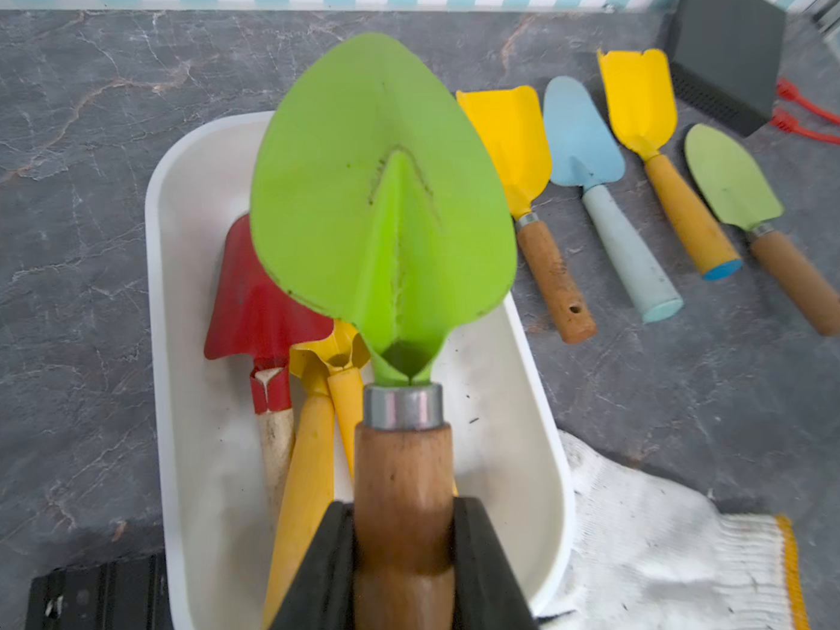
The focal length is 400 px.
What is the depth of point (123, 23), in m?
0.30
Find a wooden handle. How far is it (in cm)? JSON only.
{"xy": [825, 307], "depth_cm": 28.8}
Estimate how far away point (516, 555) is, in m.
0.18
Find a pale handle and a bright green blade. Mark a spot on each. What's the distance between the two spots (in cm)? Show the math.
Pale handle: at (653, 292), depth ~ 25.9 cm
Bright green blade: at (733, 184), depth ~ 35.0 cm
Offset across the image ~ 15.5 cm
Depth offset = 35.0 - 25.9 = 9.1 cm
Distance = sqrt(offset across the image**2 + depth offset**2) = sqrt(15.5**2 + 9.1**2) = 18.0 cm
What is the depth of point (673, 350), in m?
0.29
